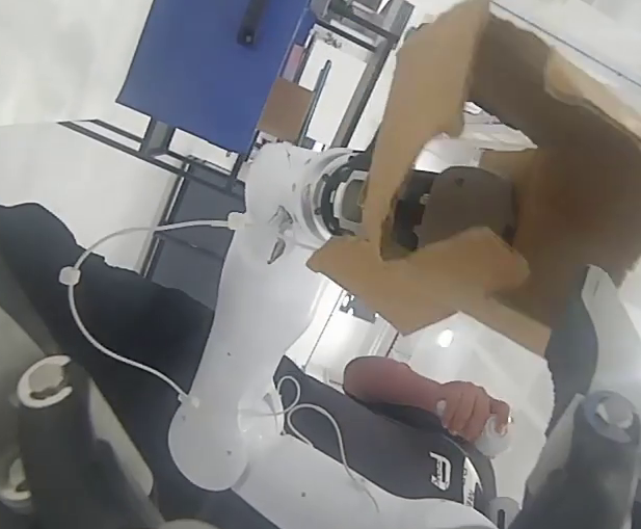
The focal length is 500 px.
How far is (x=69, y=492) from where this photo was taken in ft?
0.234

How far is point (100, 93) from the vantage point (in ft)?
1.637

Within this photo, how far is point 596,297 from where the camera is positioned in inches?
4.28

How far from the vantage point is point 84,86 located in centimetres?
45.5

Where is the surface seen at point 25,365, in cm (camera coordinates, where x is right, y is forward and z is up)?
(-5.2, 8.7, -1.8)

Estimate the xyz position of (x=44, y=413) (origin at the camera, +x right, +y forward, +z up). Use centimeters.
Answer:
(-4.4, 7.8, -2.3)

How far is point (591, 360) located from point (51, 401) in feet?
0.320

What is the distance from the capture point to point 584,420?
0.078 m

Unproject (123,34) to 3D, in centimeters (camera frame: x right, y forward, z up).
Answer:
(-20.0, 49.2, 23.2)

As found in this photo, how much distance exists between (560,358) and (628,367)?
17mm

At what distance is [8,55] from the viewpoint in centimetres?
31.9

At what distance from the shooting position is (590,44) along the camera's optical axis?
538.1cm

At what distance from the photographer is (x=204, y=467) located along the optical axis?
0.580m

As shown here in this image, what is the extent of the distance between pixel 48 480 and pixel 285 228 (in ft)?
1.183

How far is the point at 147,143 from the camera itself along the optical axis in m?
1.823
